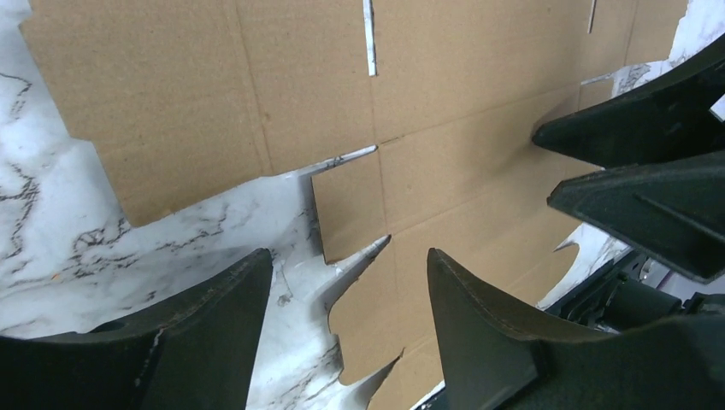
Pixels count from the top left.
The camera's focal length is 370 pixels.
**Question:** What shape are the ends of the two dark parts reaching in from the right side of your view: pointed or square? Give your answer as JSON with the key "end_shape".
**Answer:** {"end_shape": "pointed"}

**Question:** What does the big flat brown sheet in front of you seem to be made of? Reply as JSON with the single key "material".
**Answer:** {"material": "cardboard"}

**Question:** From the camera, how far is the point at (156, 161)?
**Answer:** 4.7 in.

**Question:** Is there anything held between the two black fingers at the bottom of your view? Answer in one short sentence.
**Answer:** No, there is nothing gripped between them.

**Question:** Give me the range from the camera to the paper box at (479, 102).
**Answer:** 7.9 in.

